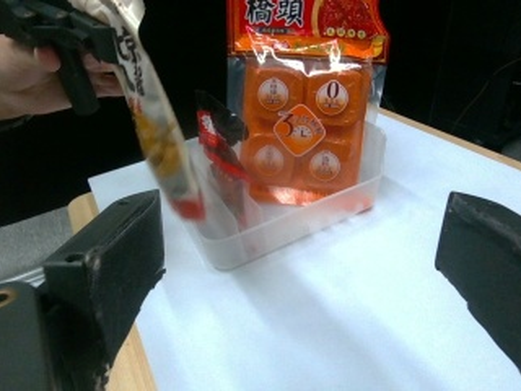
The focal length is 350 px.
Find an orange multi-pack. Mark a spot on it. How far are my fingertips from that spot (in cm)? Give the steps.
Where the fingertips would meet: at (292, 222), depth ≈ 11.2 cm
Orange multi-pack: at (306, 52), depth ≈ 39.8 cm
Ahead = object depth - fingertip depth = 39.8 - 11.2 = 28.6 cm
Right of the fingertips ≈ 4.0 cm
Down from the fingertips ≈ -17.0 cm
Straight-line distance = √(ahead² + right² + down²) = √(28.6² + 4.0² + (-17.0)²) = 33.5 cm
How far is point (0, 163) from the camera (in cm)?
107.7
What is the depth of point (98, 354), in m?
0.06
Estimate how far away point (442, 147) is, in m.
0.53
